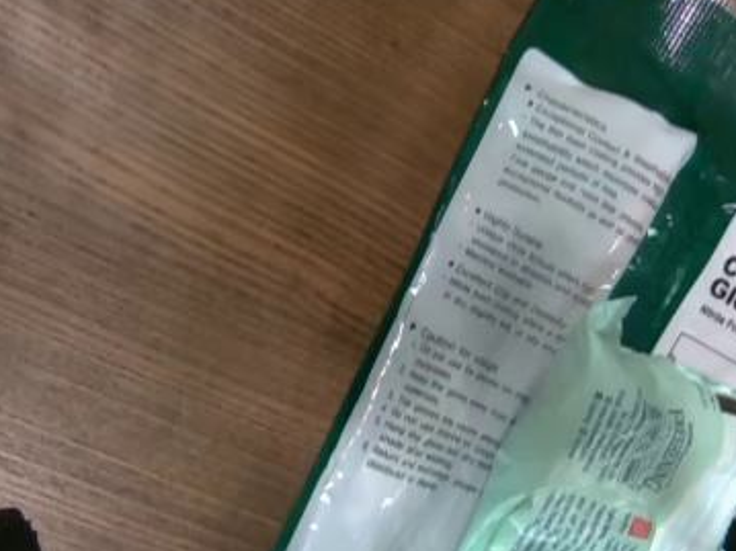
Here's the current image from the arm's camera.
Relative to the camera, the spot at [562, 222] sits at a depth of 177 millimetres.
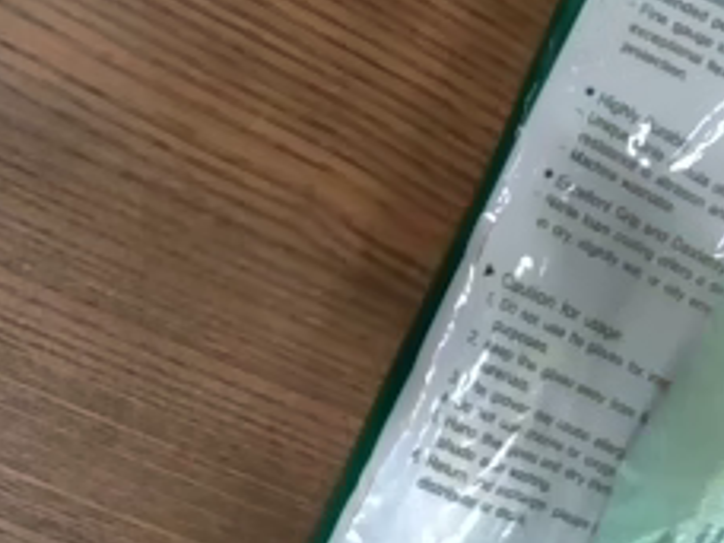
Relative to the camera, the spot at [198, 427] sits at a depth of 184 millimetres.
